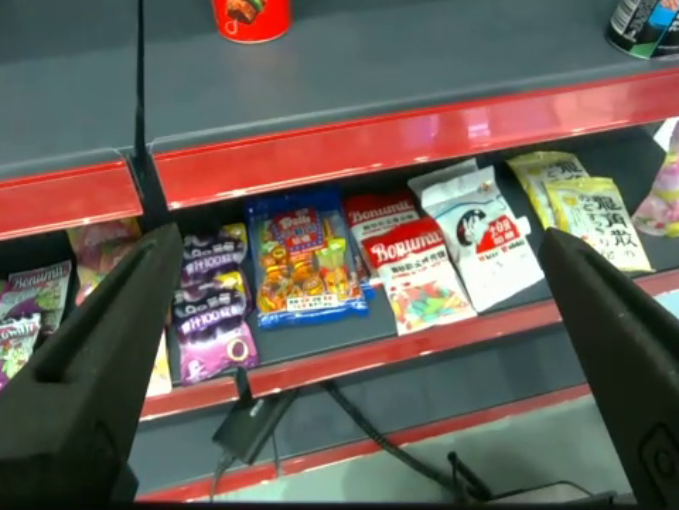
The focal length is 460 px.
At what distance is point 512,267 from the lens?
0.731 metres

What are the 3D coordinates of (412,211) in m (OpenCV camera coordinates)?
(0.122, -0.071, 0.778)

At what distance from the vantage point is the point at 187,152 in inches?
12.60

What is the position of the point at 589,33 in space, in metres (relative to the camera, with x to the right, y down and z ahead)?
(0.211, -0.187, 0.393)

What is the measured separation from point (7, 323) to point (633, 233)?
1.026 m

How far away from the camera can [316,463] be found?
3.254ft

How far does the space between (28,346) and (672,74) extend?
32.94 inches

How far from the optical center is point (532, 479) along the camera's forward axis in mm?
1057

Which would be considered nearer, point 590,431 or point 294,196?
point 294,196

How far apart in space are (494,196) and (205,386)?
55.0 cm

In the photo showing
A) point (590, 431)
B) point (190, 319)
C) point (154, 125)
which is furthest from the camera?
point (590, 431)

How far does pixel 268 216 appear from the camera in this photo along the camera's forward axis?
0.768 metres

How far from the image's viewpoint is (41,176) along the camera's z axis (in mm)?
313

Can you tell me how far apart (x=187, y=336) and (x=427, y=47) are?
50.6 cm

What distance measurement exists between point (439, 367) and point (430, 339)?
0.406 metres

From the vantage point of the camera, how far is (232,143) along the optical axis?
0.324m

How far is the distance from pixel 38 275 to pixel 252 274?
0.384 meters

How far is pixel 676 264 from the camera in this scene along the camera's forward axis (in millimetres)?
765

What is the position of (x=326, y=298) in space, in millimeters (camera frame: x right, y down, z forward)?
(-20, 66, 684)

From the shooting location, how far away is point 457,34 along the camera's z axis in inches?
15.63

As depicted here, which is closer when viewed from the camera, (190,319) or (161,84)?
(161,84)

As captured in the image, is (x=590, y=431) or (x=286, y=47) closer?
(x=286, y=47)

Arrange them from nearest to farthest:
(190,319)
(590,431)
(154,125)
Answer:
(154,125) → (190,319) → (590,431)
